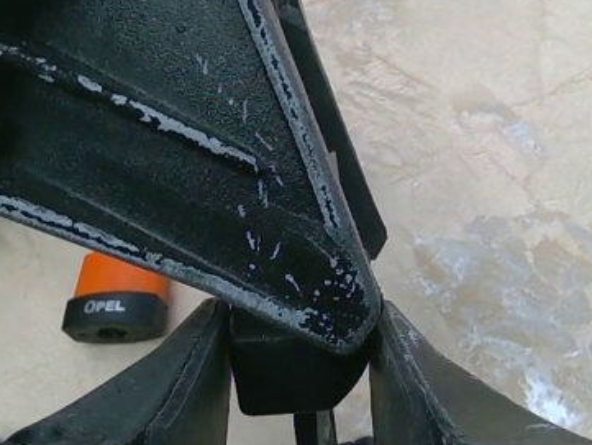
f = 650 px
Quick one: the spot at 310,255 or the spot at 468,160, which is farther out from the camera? The spot at 468,160
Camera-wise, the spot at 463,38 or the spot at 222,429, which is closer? The spot at 222,429
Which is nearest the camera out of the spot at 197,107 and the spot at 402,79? The spot at 197,107
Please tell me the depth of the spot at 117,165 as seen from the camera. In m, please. 0.109 metres
